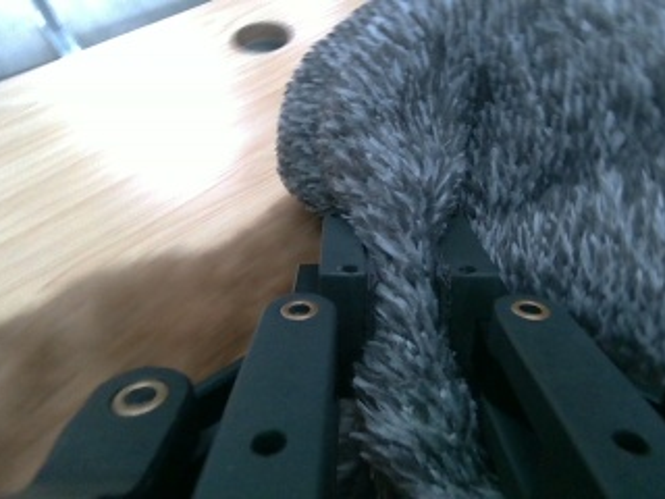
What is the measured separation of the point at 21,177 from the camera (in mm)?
296

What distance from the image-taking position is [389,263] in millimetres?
89

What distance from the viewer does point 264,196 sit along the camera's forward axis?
0.276 meters

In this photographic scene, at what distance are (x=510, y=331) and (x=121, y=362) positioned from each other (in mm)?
199

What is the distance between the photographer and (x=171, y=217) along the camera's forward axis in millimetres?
270

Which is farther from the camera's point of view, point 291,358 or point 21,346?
point 21,346

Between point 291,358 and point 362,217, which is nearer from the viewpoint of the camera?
point 291,358

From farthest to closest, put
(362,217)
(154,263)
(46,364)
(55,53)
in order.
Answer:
(55,53) → (154,263) → (46,364) → (362,217)

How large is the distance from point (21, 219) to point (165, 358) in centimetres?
13.7

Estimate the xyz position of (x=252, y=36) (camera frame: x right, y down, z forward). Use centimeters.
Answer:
(-6.8, -18.2, 38.7)

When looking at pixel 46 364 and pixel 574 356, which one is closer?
pixel 574 356

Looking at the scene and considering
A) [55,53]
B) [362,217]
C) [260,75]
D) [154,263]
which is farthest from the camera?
[55,53]

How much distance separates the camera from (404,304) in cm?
8.4

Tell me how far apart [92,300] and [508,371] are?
228 millimetres

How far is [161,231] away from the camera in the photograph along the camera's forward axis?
10.38 inches

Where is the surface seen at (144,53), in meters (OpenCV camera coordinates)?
(-0.154, -0.162, 0.377)

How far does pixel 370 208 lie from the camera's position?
96mm

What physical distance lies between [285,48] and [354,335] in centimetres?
34.3

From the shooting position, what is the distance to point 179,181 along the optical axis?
287 mm

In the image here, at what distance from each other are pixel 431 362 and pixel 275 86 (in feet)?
1.003

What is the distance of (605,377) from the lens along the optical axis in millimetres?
58

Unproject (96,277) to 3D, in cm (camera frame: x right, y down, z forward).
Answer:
(-12.5, 1.5, 24.7)

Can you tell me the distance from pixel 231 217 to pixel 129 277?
0.063 metres
